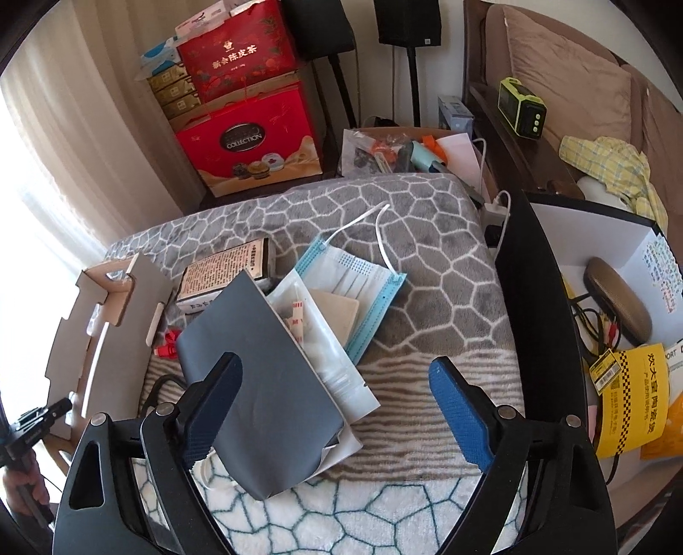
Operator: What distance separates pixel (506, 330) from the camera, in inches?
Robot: 6.6 inches, roughly.
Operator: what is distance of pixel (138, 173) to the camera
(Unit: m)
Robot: Approximately 0.447 metres.
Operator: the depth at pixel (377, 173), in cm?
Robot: Approximately 56.3 centimetres.
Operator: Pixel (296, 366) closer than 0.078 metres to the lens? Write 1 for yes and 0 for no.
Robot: 0
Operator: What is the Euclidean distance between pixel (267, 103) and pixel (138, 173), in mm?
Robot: Approximately 338 millimetres.
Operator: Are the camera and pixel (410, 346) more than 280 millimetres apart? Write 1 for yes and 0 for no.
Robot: 0
